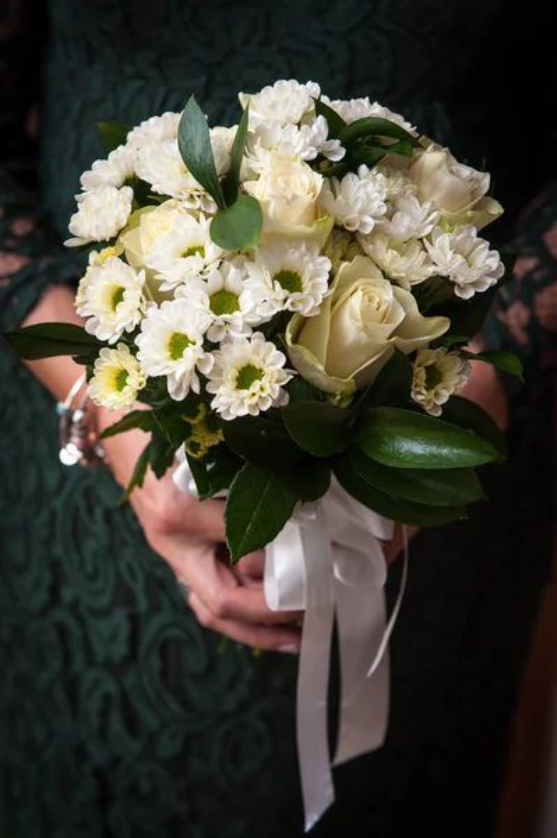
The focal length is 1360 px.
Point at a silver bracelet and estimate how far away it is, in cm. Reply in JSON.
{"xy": [78, 430], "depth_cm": 98.1}
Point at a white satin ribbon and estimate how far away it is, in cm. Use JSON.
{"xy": [325, 592], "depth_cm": 87.1}
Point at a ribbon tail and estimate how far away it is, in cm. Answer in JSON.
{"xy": [316, 675], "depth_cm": 92.4}
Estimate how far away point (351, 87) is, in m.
1.002
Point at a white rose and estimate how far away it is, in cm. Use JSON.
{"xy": [358, 330], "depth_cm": 71.1}
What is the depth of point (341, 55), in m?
0.995
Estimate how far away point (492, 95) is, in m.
1.038
